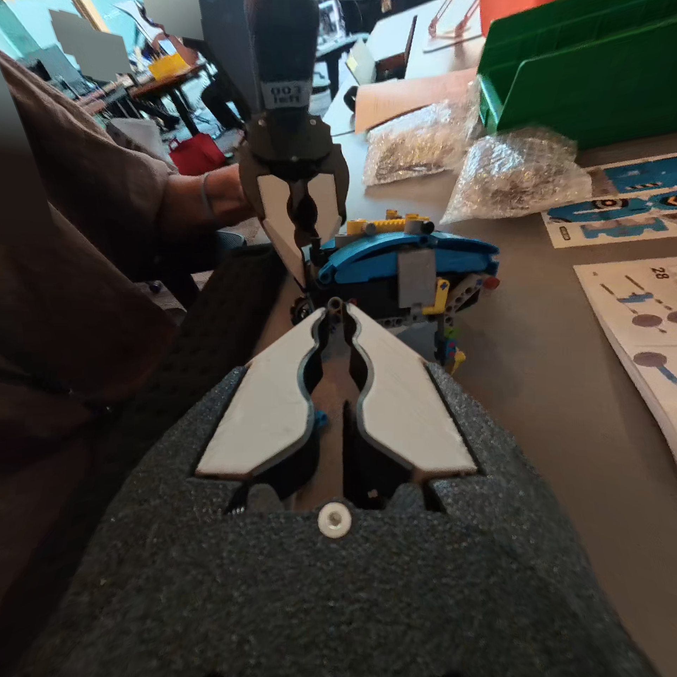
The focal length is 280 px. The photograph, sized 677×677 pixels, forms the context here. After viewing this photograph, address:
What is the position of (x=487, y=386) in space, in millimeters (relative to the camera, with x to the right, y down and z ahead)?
(109, 35, 207)

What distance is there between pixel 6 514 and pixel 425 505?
362mm

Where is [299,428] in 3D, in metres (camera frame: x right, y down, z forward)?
(-0.010, 0.023, 0.073)

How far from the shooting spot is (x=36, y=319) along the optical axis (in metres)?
0.283

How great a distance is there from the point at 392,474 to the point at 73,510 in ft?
0.896

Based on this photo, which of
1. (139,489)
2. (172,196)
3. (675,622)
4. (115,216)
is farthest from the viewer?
(172,196)

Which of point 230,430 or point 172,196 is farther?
point 172,196

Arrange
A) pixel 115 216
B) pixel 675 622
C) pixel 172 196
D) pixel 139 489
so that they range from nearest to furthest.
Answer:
pixel 139 489 < pixel 675 622 < pixel 115 216 < pixel 172 196

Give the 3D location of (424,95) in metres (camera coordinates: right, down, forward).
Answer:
(0.160, -0.447, 0.524)

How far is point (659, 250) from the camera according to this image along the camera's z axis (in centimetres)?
23.4

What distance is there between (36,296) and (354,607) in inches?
15.58

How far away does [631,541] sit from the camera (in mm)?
142

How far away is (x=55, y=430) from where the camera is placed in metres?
0.278

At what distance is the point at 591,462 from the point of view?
0.541 feet

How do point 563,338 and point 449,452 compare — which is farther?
point 563,338

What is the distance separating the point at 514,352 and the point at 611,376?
0.186 feet

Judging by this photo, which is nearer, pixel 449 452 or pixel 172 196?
pixel 449 452

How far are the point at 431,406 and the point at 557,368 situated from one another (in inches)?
7.01

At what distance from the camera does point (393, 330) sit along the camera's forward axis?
25.7 centimetres

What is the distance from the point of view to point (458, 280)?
183 millimetres

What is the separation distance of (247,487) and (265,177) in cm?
24.0

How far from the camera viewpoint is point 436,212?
0.345 meters

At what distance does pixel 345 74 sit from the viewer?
116.7cm
